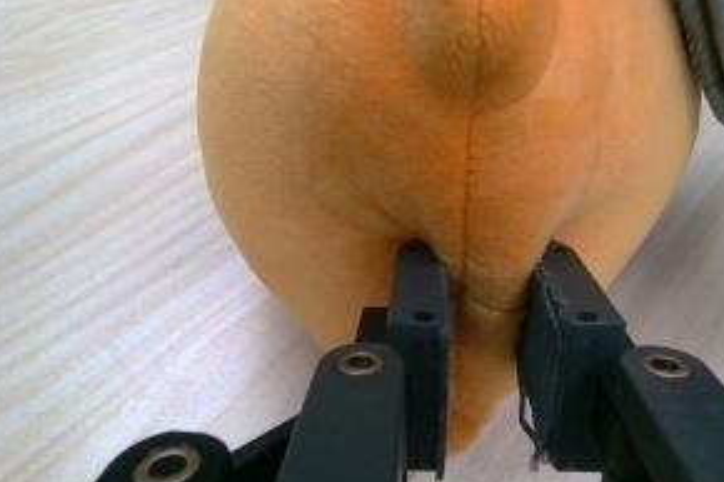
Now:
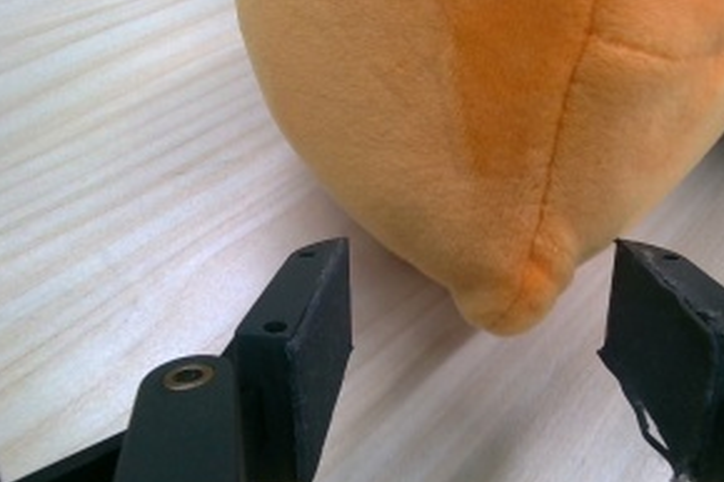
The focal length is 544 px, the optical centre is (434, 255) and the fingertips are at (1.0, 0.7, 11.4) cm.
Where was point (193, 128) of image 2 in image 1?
[188, 221]
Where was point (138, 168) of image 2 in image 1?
[140, 263]
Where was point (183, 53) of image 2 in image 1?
[177, 149]
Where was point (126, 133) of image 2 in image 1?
[129, 230]
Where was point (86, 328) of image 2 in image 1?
[99, 418]
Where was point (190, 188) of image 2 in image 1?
[188, 279]
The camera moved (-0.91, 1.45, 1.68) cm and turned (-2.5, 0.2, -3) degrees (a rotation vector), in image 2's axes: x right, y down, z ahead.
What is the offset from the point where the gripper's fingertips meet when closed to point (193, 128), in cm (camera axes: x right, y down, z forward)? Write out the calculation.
Match in image 1: (188, 221)
Lens distortion: small
Corrected for the turn = (188, 221) rotated by (2.5, -0.2, 3) degrees = (187, 184)
Shift in y = 184 - 128 = 56 px
Pixels from centre = 184 - 255 = -71 px
Depth = (focal length · move down - pixels from centre · move ahead) / shift = (544 · 1.45 - (-71) · 1.68) / 56 = (788.8 - (-119.28)) / 56 = 908.08 / 56 = 16.2 cm
Right of the camera = (x - centre x) · depth / focal length = (193 - 434) · 16.2 / 544 = -7.2 cm
Down from the camera = (y - centre y) · depth / focal length = (128 - 255) · 16.2 / 544 = -3.8 cm
From the fingertips = (right, down, depth) - fingertips = (-7.2, -3.8, 16.2) - (1.0, 0.7, 11.4) = (-8.2, -4.5, 4.8) cm
Would closing now pinch that exact spot? no
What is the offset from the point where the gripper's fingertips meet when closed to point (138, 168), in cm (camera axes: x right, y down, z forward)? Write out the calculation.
Match in image 1: (140, 263)
Lens distortion: small
Corrected for the turn = (140, 263) rotated by (2.5, -0.2, 3) degrees = (138, 224)
Shift in y = 224 - 168 = 56 px
Pixels from centre = 224 - 255 = -31 px
Depth = (focal length · move down - pixels from centre · move ahead) / shift = (544 · 1.45 - (-31) · 1.68) / 56 = (788.8 - (-52.08)) / 56 = 840.88 / 56 = 15.0 cm
Right of the camera = (x - centre x) · depth / focal length = (138 - 434) · 15.0 / 544 = -8.2 cm
Down from the camera = (y - centre y) · depth / focal length = (168 - 255) · 15.0 / 544 = -2.4 cm
From the fingertips = (right, down, depth) - fingertips = (-8.2, -2.4, 15.0) - (1.0, 0.7, 11.4) = (-9.2, -3.1, 3.6) cm
Would closing now pinch that exact spot? no
